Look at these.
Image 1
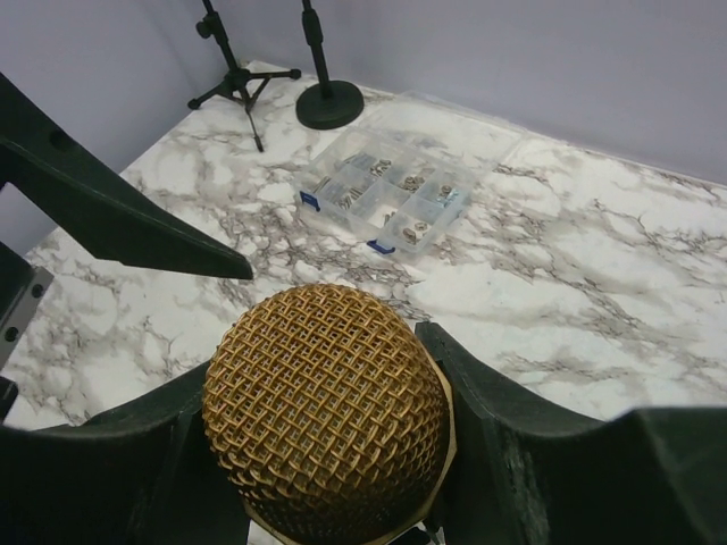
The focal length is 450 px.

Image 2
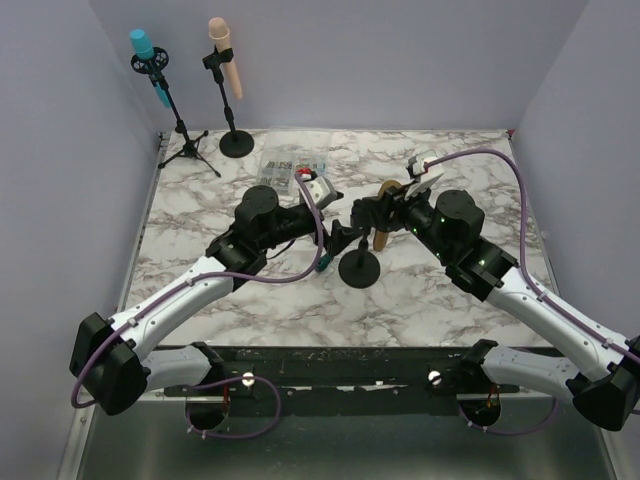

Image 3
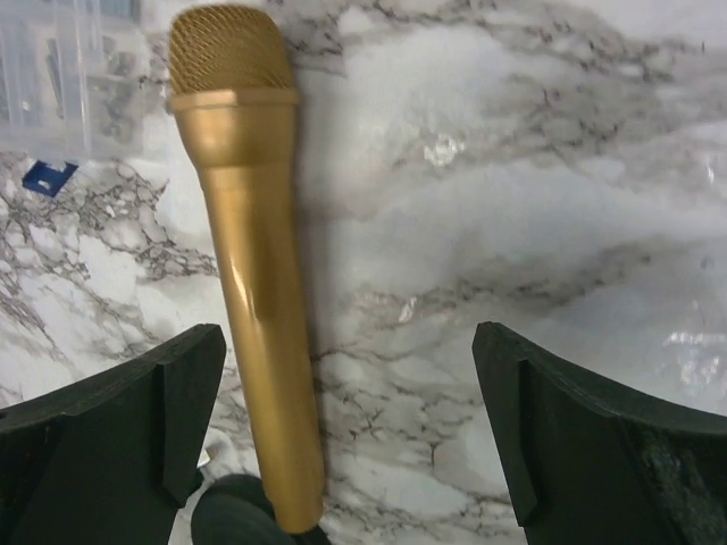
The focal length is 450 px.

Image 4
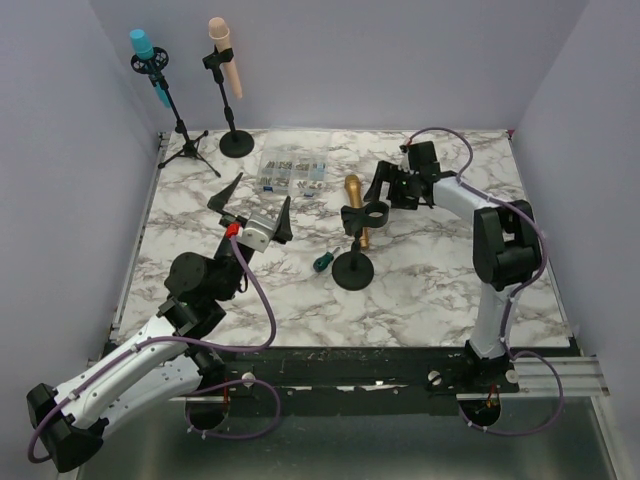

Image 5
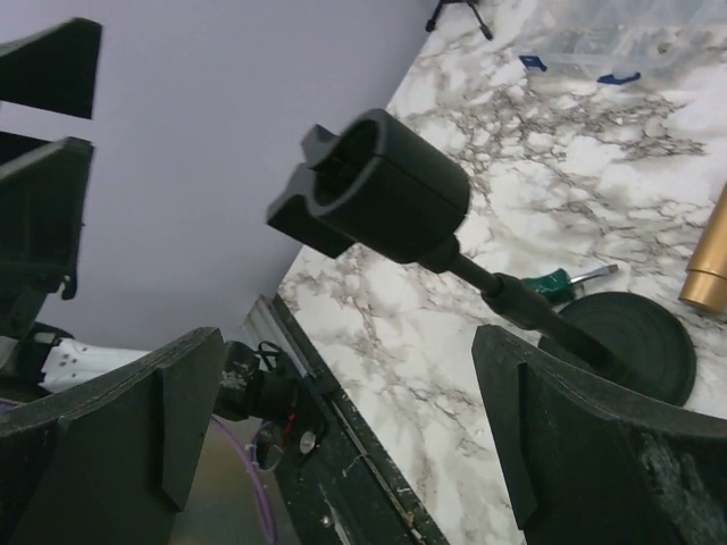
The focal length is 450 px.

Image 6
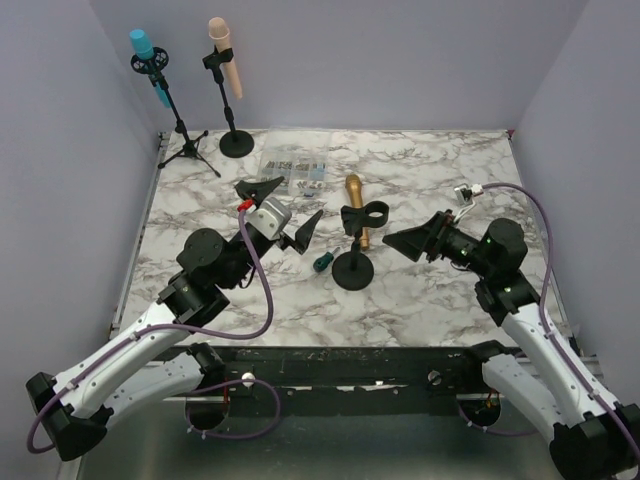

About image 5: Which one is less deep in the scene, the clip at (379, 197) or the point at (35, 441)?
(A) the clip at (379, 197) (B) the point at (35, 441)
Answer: (B)
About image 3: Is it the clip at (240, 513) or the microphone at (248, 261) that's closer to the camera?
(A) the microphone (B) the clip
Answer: (A)
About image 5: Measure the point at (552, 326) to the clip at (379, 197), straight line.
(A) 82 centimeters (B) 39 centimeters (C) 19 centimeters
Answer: (C)
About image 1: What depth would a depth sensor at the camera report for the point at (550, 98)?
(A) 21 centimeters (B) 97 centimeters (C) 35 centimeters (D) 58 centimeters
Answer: (D)
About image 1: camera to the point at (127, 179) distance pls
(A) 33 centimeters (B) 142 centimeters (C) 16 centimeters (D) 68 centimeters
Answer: (D)
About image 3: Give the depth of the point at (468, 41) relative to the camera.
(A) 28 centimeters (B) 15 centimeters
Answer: (B)
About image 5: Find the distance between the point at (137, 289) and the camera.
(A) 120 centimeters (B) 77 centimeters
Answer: (B)
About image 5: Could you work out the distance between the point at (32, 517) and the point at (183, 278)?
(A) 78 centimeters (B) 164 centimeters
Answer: (A)
